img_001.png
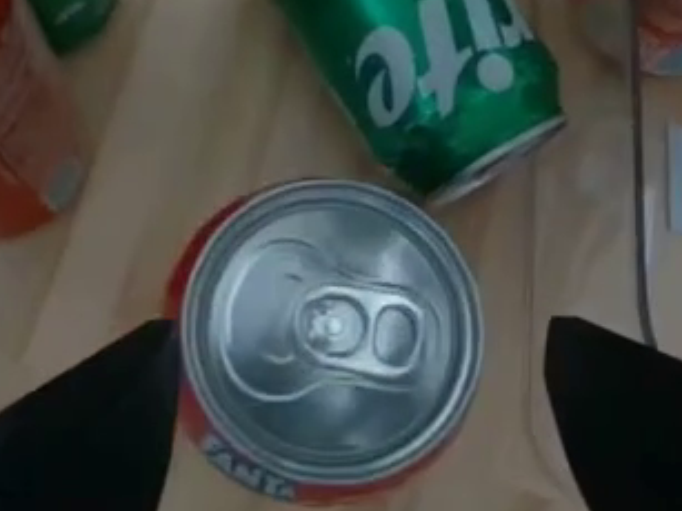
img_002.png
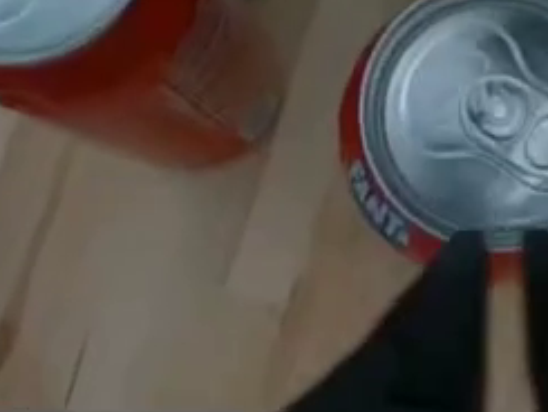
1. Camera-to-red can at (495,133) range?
13.2 cm
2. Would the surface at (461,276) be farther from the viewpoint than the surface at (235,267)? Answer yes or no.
no
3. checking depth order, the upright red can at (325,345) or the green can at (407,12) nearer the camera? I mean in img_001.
the upright red can
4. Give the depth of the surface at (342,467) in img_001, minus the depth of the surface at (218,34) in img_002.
-5.9 cm
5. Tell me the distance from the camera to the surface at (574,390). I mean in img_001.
9.9 cm
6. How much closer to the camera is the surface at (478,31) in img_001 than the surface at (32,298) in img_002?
6.7 cm
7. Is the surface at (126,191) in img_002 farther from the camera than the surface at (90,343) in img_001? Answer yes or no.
yes
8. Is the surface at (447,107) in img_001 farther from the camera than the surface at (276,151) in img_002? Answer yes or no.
no
